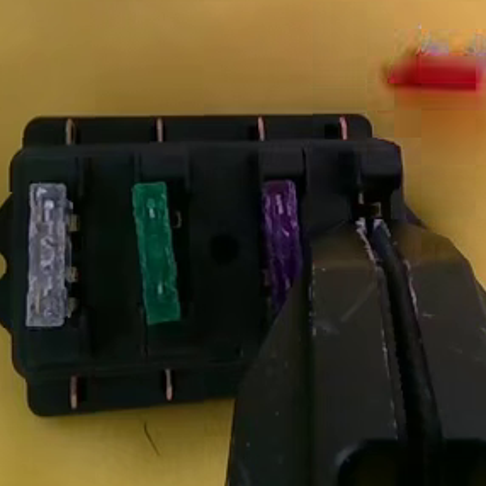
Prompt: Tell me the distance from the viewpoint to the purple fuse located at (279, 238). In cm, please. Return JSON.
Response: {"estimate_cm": 11.5}

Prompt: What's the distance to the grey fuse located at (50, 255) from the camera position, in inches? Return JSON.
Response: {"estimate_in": 4.4}

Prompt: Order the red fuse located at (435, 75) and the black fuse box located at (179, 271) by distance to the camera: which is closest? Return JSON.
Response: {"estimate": "black fuse box"}

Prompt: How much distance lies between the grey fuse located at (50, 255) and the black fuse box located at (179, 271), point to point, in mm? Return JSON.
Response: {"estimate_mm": 22}

